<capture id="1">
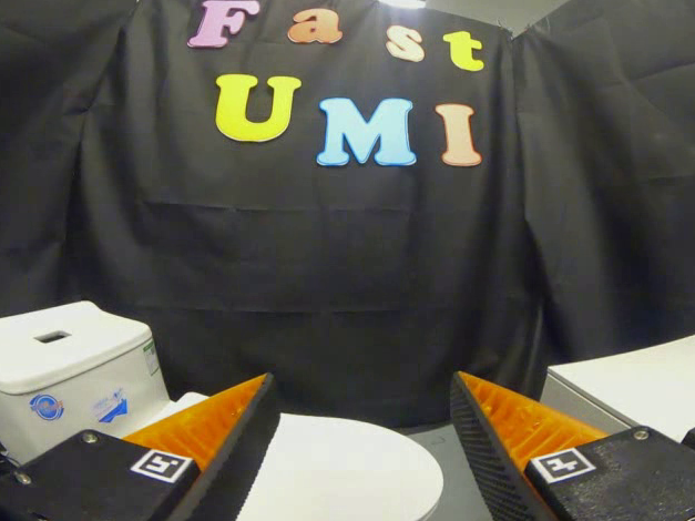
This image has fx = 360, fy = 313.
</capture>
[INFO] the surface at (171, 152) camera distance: 107 centimeters
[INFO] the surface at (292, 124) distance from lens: 118 centimeters
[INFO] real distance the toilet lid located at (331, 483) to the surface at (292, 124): 119 centimeters
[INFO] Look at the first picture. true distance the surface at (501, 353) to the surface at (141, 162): 144 centimeters
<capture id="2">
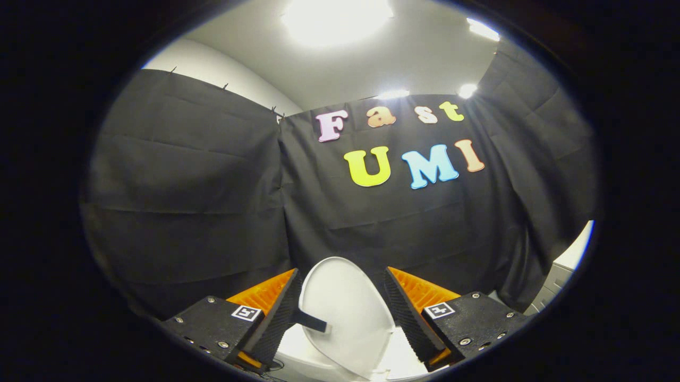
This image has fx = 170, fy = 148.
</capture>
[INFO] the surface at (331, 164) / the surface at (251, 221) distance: 69 centimeters
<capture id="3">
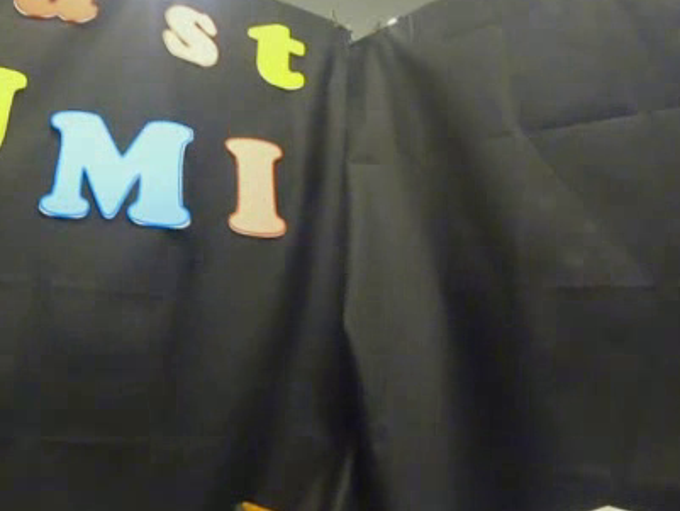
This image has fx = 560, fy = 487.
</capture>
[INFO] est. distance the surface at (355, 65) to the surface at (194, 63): 59 centimeters
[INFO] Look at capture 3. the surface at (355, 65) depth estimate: 177 centimeters
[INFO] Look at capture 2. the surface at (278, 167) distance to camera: 117 centimeters
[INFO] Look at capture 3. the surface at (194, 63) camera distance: 141 centimeters
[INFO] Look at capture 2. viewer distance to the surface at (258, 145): 105 centimeters
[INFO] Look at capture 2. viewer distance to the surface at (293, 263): 103 centimeters
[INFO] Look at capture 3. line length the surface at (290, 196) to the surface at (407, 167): 33 centimeters
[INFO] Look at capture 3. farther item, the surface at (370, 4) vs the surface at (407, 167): The surface at (370, 4)
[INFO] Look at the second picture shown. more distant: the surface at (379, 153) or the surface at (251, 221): The surface at (379, 153)
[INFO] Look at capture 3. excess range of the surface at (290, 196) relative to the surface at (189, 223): 20 centimeters
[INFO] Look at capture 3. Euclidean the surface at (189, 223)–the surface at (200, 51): 60 centimeters
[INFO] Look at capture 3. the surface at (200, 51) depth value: 145 centimeters
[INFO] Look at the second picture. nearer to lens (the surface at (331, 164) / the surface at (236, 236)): The surface at (236, 236)
